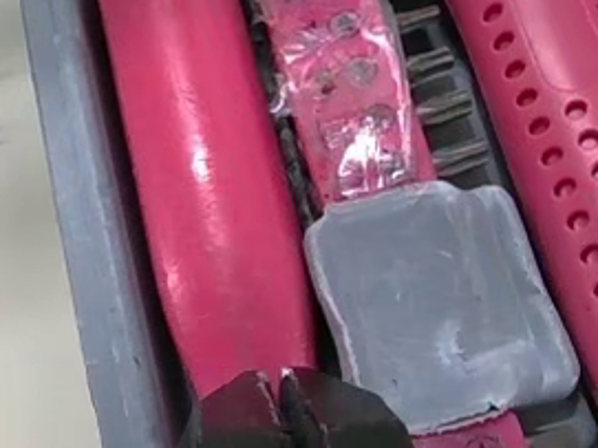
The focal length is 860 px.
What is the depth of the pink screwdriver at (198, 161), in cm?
11.6
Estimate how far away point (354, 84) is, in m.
0.117
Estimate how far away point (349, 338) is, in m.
0.105
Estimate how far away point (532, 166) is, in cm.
11.0
